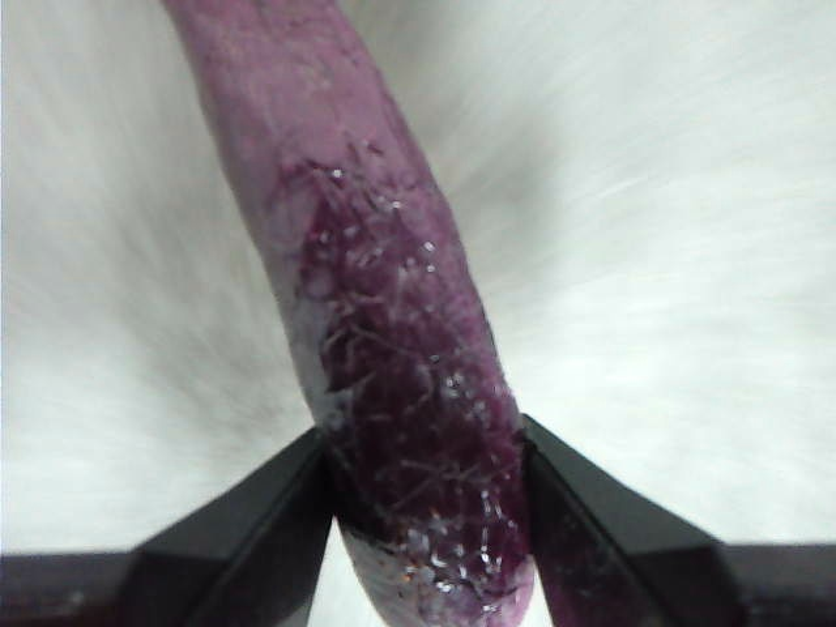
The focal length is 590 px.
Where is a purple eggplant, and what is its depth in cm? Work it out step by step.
Pixel: (346, 212)
Edge pixels: (288, 330), (466, 270)
Size in the image = √((466 − 288)² + (330 − 270)²) = 188 px
Physical size ≈ 3.2 cm
Depth = focal length × physical size ÷ size in the image = 590 × 3.2 ÷ 188 = 10.0 cm
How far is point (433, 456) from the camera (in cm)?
9.5
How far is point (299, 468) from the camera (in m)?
0.104
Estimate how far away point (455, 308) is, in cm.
9.6
